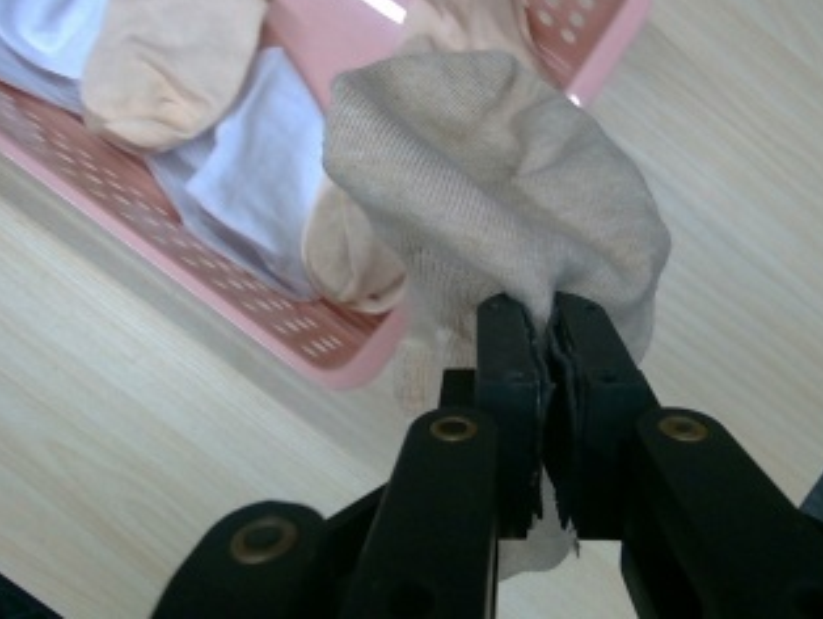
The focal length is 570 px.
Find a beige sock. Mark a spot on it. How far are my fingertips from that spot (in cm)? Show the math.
Where the fingertips would meet: pixel (531, 347), depth ≈ 11.2 cm
Beige sock: pixel (174, 51), depth ≈ 27.1 cm
Ahead = object depth - fingertip depth = 27.1 - 11.2 = 15.9 cm
Right of the fingertips ≈ -15.8 cm
Down from the fingertips ≈ -13.0 cm
Total distance = √(ahead² + right² + down²) = √(15.9² + (-15.8)² + (-13.0)²) = 25.9 cm
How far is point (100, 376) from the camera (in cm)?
29.1
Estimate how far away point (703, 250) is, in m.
0.315
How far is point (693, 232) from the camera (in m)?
0.315
